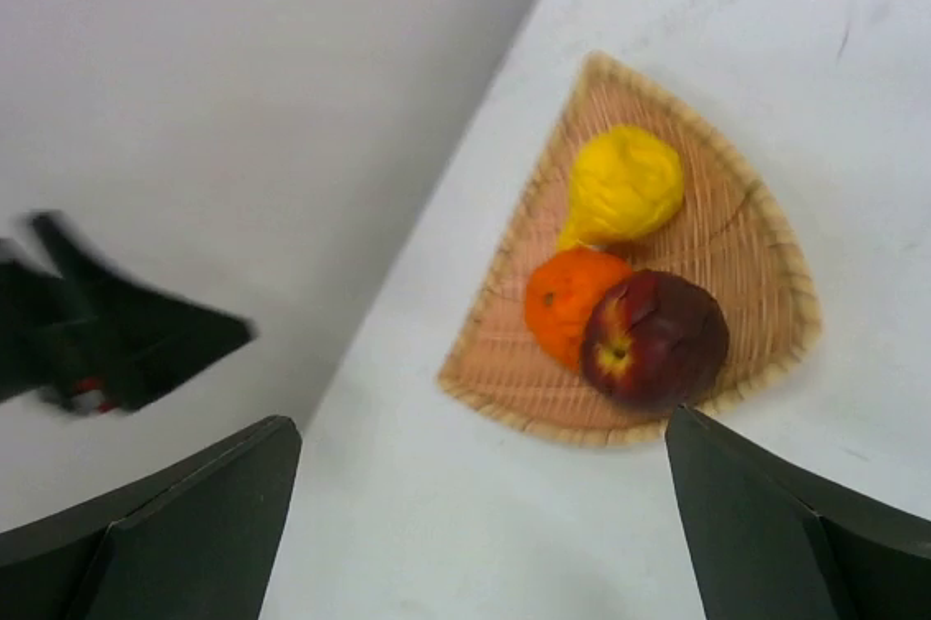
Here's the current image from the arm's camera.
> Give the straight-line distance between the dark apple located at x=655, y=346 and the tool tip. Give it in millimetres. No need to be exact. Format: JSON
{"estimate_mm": 148}
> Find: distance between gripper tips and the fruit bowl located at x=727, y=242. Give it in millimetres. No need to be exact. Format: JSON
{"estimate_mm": 243}
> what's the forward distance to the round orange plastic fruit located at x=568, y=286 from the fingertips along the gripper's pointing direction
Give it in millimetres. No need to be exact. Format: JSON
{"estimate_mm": 159}
